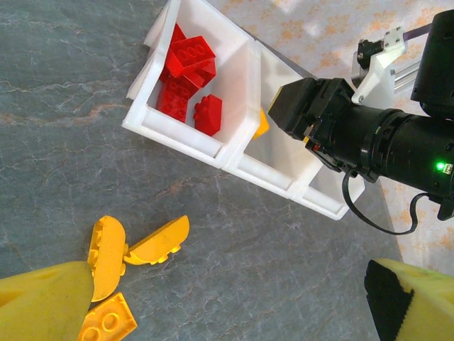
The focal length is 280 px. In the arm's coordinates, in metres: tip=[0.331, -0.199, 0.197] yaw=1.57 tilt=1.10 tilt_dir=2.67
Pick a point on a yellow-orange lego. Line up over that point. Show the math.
Yellow-orange lego: pixel (109, 321)
Spot straight below the gripper: (77, 296)
Gap right in the picture ~ 0.025 m
Gap up in the picture ~ -0.018 m
Picture right, in the arm's axes = (cos(yaw), sin(yaw)) = (cos(1.57), sin(1.57)) = (0.001, 1.000)
Picture up, in the arm's axes = (-sin(yaw), cos(yaw)) = (-1.000, 0.001)
Move = gap right * picture right + gap up * picture up = 0.025 * (0.001, 1.000) + (-0.018) * (-1.000, 0.001) = (0.018, 0.025) m
Target = tip + move = (0.331, -0.199) + (0.018, 0.025) = (0.349, -0.174) m
Length of the move = sqrt(0.018**2 + 0.025**2) = 0.031 m
Lined up before moving (within 0.02 m)? 0.031 >= 0.02, so no
